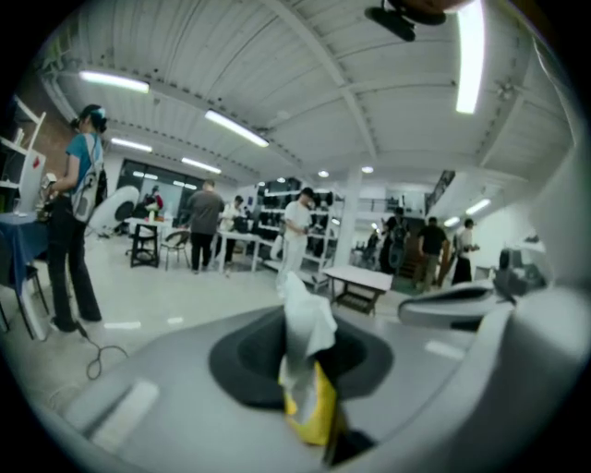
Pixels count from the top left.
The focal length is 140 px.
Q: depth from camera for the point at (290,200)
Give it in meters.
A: around 2.96 m
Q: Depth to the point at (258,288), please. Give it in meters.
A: around 2.12 m
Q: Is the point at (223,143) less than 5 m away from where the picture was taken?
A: yes
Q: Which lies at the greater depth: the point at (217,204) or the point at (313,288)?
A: the point at (313,288)
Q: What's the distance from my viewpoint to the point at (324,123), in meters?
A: around 1.94 m
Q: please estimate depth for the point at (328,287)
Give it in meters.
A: around 2.69 m
